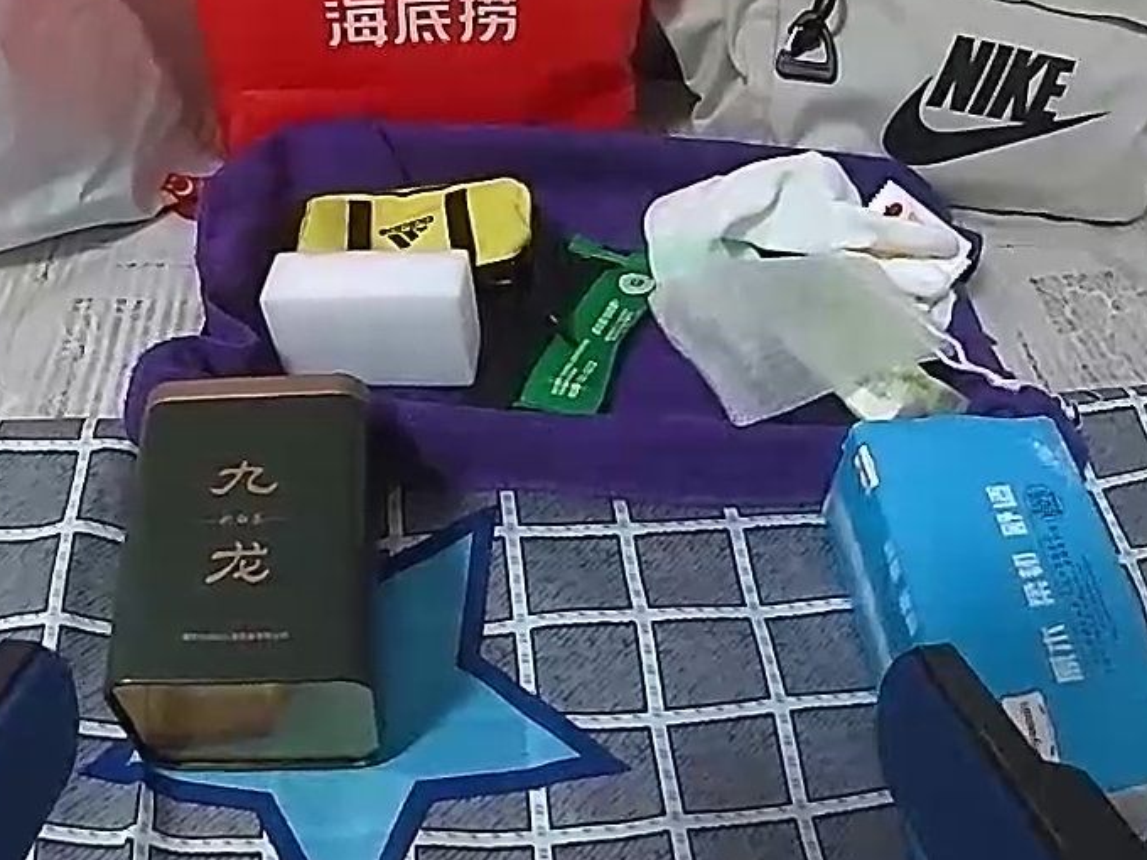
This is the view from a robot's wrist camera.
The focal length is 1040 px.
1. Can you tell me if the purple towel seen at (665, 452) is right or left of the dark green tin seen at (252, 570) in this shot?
right
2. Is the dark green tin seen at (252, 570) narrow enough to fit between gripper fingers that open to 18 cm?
yep
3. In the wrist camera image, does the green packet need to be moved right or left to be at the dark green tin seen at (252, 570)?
left
